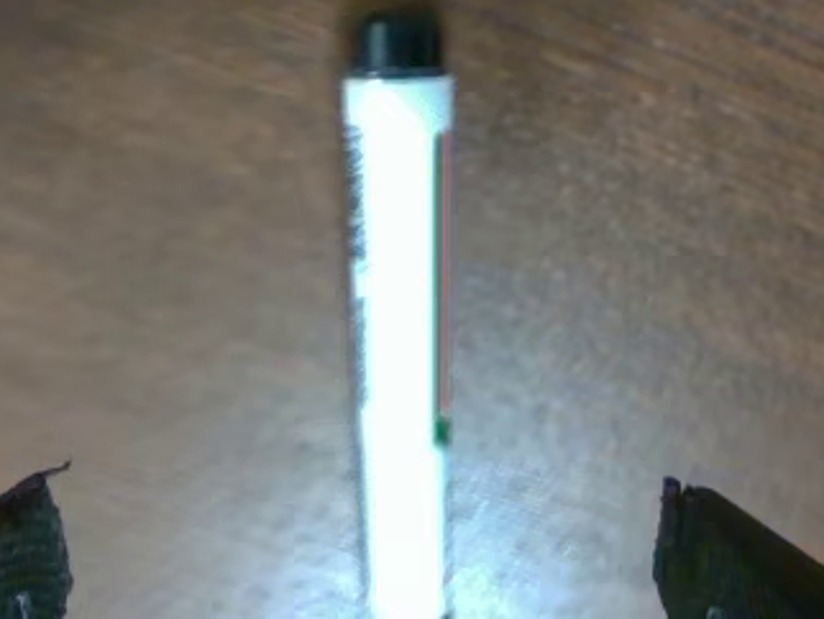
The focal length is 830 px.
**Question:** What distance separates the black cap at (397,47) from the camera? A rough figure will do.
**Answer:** 5 inches

